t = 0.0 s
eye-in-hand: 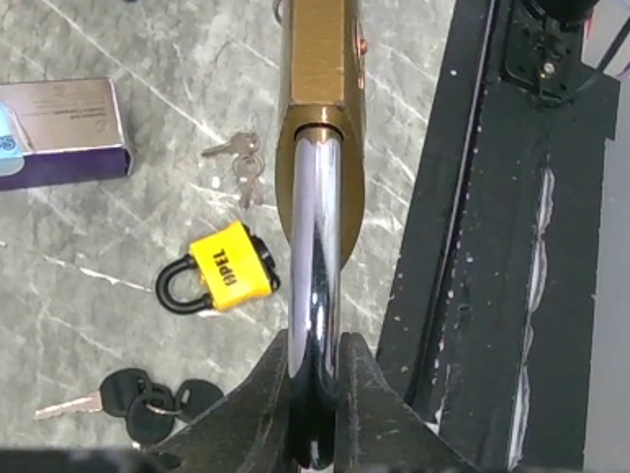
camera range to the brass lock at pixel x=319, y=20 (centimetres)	11.0
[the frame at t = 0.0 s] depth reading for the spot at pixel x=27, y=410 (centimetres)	35.4
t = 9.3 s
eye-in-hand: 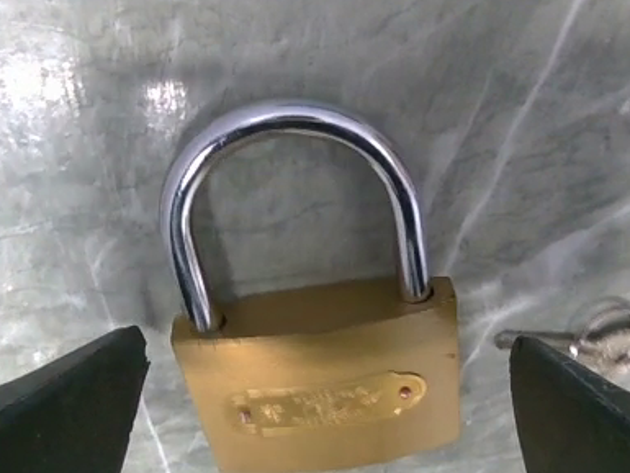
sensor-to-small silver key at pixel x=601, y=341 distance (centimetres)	17.1
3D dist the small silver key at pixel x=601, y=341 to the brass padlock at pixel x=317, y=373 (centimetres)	8.2
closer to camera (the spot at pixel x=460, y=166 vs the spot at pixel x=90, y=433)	spot at pixel x=90, y=433
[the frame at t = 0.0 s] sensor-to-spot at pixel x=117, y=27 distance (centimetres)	45.6
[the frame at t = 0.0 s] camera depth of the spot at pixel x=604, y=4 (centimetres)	59.1
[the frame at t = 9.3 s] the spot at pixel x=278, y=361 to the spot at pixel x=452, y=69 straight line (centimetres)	7.3
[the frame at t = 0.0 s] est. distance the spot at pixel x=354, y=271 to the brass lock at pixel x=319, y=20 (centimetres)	32.9
